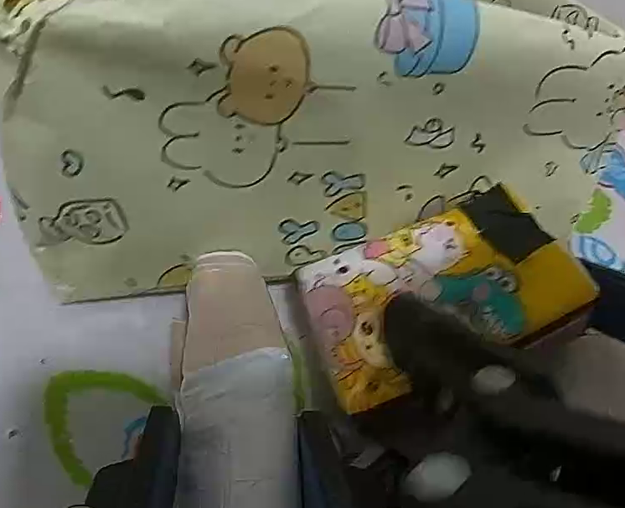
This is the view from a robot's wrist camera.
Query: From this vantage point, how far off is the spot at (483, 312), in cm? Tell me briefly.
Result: From the lens, the spot at (483, 312) is about 12.9 centimeters away.
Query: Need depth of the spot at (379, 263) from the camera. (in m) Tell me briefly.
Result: From where the picture was taken, the spot at (379, 263) is about 0.149 meters away.
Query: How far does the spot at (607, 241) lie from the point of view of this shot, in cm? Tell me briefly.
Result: The spot at (607, 241) lies at roughly 22.5 centimeters from the camera.
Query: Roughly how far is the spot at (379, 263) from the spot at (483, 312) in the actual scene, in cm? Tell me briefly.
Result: The distance from the spot at (379, 263) to the spot at (483, 312) is 3.4 centimeters.
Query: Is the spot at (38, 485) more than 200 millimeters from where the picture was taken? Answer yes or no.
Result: no
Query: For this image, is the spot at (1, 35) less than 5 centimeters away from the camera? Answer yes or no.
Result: no
